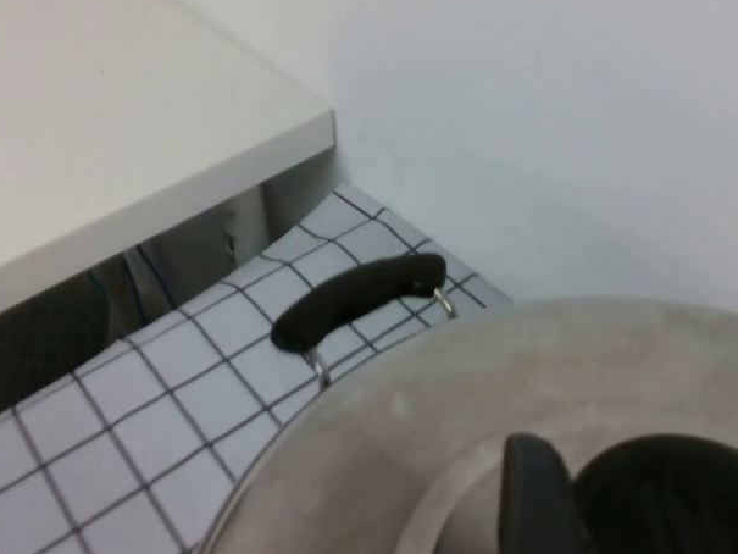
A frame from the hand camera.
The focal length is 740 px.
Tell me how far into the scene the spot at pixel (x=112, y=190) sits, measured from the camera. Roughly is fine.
approximately 51 centimetres
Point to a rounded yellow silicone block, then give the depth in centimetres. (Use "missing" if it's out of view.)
missing
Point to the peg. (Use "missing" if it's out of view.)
missing
